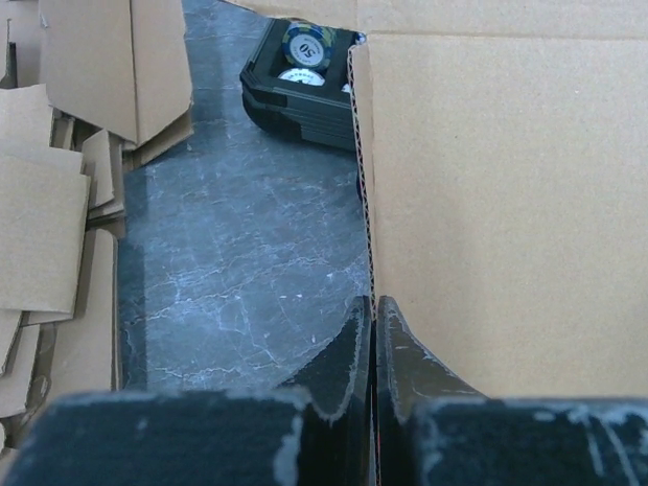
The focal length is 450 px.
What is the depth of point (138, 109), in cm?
32.5
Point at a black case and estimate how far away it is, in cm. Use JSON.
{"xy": [298, 110], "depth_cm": 32.8}
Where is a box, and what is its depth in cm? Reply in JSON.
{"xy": [584, 133], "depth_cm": 18.7}
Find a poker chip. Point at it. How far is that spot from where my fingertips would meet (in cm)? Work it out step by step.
Where the fingertips would meet: at (375, 308), depth: about 14.9 cm
Poker chip: at (307, 41), depth: about 34.6 cm
Forward = object depth - fingertip depth = 34.6 - 14.9 = 19.7 cm
Right of the fingertips: about -5.5 cm
Down from the fingertips: about -18.1 cm
Distance = sqrt(forward^2 + right^2 + down^2) = sqrt(19.7^2 + (-5.5)^2 + (-18.1)^2) = 27.3 cm
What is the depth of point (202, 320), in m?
0.288
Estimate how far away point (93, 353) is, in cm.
23.9
